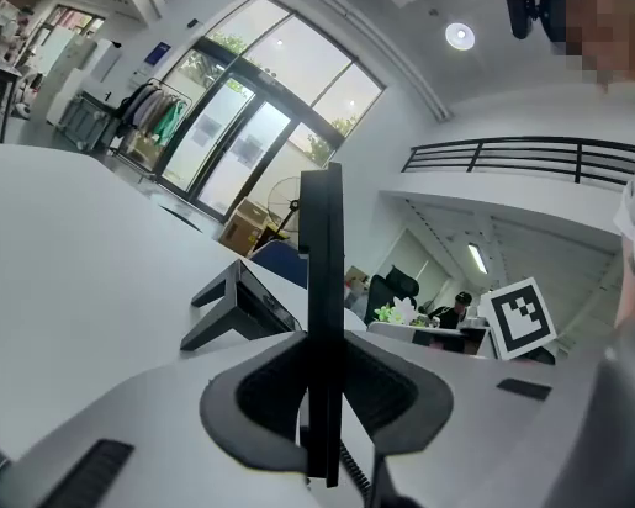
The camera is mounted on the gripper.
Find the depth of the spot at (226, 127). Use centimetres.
261.7 cm
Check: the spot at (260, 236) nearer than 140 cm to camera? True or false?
False
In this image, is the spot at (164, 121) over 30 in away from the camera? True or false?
True
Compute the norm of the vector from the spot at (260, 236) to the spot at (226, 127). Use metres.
2.008 m
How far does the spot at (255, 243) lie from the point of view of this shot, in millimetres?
2766 mm
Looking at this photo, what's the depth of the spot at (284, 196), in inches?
101.8 in
